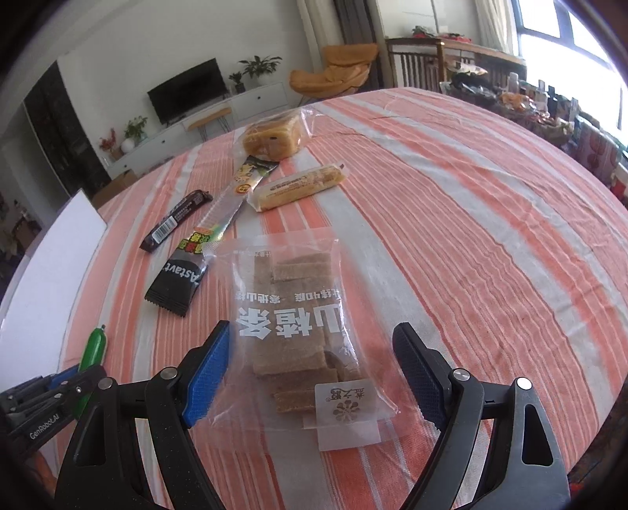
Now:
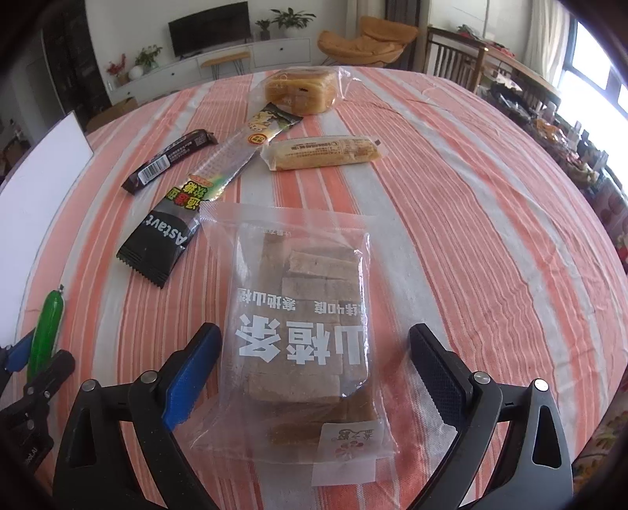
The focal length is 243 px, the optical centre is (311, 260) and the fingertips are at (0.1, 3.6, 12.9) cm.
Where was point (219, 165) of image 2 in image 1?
[215, 216]
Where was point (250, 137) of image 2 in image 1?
[237, 188]
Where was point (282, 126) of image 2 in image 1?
[263, 174]
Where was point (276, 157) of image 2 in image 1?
[259, 200]
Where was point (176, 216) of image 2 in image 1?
[188, 260]
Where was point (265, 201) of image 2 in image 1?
[255, 235]
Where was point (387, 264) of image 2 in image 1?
[358, 262]
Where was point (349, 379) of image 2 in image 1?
[333, 345]
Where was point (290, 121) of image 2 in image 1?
[269, 168]
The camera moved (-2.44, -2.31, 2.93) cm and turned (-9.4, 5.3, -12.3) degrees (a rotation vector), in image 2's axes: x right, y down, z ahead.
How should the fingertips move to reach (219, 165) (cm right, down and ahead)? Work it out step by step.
Match in image 1: (215, 216)
Lens distortion: too large to triangulate
Depth by eye ≈ 16.9 cm
Right of the camera ≈ -7.1 cm
Down from the camera ≈ -7.4 cm
From the fingertips = (right, down, depth) - fingertips = (-7.1, -7.4, 16.9) - (0.1, 3.6, 12.9) = (-7.2, -11.0, 4.0) cm
Would closing now pinch that exact spot? no
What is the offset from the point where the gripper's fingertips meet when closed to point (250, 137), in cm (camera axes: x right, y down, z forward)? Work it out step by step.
Match in image 1: (237, 188)
Lens distortion: too large to triangulate
Depth by eye ≈ 19.1 cm
Right of the camera ≈ -5.4 cm
Down from the camera ≈ -10.9 cm
From the fingertips = (right, down, depth) - fingertips = (-5.4, -10.9, 19.1) - (0.1, 3.6, 12.9) = (-5.5, -14.5, 6.2) cm
Would closing now pinch that exact spot? no
